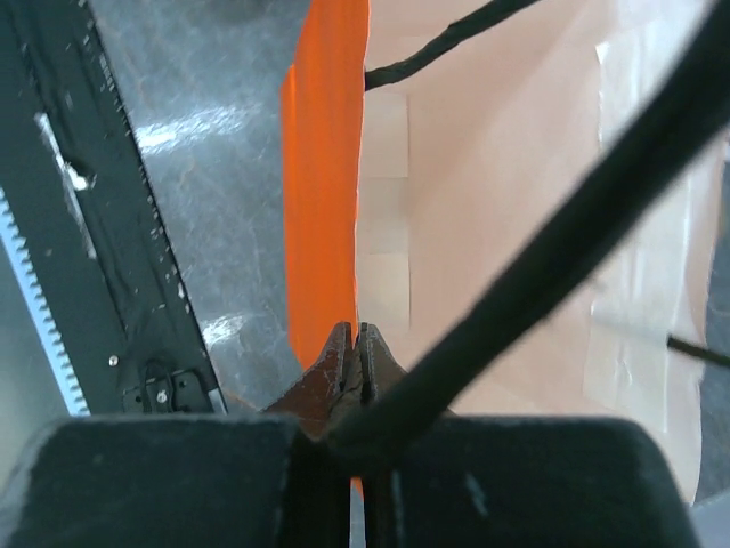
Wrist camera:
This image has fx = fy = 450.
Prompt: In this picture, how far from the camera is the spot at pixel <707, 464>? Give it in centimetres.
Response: 53.6 centimetres

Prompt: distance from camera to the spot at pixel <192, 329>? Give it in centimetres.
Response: 41.7 centimetres

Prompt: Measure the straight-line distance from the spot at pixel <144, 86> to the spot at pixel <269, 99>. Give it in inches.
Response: 4.4 inches

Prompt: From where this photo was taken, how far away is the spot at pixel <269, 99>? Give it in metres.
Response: 0.418 metres

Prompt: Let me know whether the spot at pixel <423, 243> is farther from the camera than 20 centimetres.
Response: yes

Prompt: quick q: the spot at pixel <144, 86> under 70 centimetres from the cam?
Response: yes

